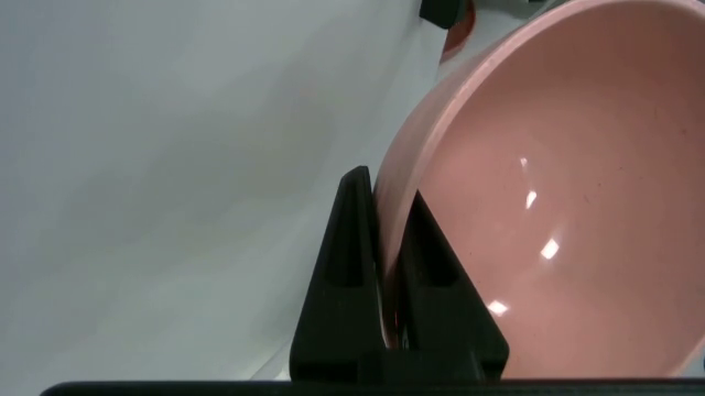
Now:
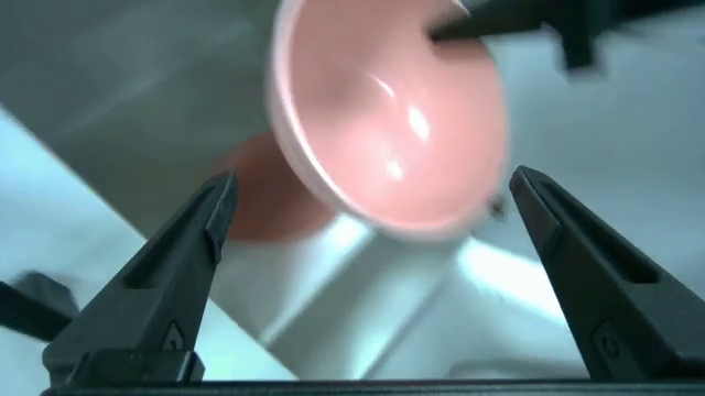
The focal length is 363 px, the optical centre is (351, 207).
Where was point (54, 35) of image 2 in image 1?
out of view
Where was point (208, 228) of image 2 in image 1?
on the gripper
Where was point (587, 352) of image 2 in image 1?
on the gripper
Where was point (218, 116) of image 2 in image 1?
out of view
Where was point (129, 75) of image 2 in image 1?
out of view
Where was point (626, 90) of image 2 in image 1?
out of view
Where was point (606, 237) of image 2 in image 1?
on the gripper
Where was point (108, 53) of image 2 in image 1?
out of view
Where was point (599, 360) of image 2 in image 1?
on the gripper
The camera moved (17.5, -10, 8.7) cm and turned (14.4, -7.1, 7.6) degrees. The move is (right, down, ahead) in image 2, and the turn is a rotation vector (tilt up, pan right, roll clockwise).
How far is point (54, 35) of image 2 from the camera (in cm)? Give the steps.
Same point in image 1: out of view, so can't triangulate
Depth by eye ≈ 44.5 cm
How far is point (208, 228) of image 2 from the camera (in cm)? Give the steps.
Same point in image 1: it moves with the camera, so can't triangulate
Depth by eye ≈ 9.9 cm
